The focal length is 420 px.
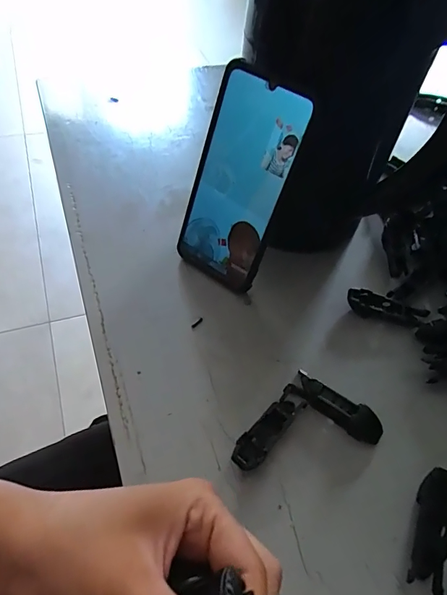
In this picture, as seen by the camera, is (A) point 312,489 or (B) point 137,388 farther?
(B) point 137,388

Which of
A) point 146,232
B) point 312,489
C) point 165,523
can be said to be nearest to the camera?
point 165,523

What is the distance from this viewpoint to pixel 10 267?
1.101 meters

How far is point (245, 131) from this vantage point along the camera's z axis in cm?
30.8

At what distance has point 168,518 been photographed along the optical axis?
0.180 metres

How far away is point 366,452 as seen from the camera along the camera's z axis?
29.8 cm

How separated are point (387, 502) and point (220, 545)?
0.150 metres

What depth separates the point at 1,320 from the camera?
99.0 cm

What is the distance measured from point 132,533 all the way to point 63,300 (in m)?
0.917

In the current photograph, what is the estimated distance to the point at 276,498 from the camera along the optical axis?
27.4 cm

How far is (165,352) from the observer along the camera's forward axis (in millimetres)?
332

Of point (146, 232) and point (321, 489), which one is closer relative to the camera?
point (321, 489)

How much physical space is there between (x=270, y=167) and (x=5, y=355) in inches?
33.71

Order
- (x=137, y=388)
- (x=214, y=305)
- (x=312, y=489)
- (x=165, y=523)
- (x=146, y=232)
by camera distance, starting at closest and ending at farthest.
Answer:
(x=165, y=523) < (x=312, y=489) < (x=137, y=388) < (x=214, y=305) < (x=146, y=232)

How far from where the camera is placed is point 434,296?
378 millimetres

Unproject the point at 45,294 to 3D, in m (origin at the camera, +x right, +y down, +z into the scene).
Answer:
(-0.433, -0.006, 1.025)

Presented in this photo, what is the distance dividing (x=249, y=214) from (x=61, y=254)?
904 millimetres

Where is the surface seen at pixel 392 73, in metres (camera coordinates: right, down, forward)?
(0.113, -0.150, 0.280)

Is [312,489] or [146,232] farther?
[146,232]

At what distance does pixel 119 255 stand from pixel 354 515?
0.912ft

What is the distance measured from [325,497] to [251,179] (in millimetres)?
233

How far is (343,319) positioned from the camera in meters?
0.368

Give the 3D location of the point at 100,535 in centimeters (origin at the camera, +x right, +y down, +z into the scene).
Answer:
(-5.0, 9.6, 17.0)
